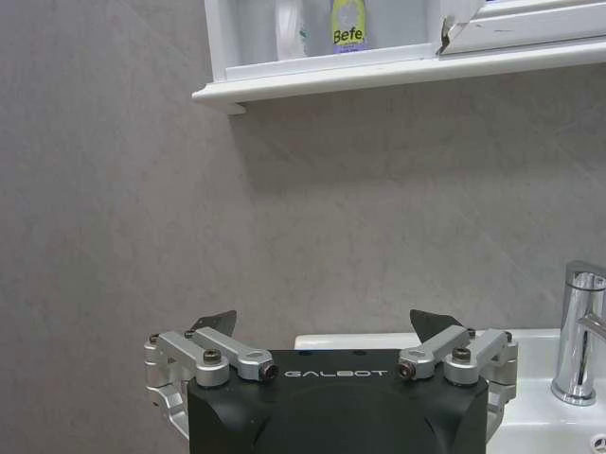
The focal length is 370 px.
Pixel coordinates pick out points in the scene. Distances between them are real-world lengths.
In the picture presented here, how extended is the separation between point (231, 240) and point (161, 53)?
1.022 feet

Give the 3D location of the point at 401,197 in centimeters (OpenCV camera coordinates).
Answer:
(14.7, -5.2, 56.0)

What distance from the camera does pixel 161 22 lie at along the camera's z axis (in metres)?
0.564

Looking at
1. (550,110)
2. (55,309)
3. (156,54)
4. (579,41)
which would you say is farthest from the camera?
(55,309)

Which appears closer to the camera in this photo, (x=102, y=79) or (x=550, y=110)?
(x=550, y=110)

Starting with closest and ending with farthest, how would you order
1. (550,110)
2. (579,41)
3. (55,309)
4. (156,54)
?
(579,41) → (550,110) → (156,54) → (55,309)

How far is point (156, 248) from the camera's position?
63.1 centimetres

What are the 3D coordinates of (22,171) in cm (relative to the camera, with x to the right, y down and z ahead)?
(-49.1, -10.4, 64.0)

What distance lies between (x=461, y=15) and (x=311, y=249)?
0.364m

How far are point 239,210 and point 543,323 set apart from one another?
506mm

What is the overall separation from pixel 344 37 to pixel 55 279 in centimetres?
63.6

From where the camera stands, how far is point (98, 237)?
642 mm

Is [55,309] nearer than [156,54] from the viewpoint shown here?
No

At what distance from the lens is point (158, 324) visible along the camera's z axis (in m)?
0.657

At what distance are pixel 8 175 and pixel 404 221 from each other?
68.0 centimetres

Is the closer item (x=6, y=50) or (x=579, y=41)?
(x=579, y=41)

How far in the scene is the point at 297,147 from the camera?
1.862 ft

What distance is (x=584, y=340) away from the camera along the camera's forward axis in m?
0.474

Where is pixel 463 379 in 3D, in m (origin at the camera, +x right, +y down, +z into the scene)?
(0.052, 0.049, 0.121)

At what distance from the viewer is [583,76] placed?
0.497 metres

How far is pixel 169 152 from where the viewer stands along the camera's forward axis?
1.961 feet

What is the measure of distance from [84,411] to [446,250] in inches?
28.86

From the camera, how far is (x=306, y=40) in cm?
48.5
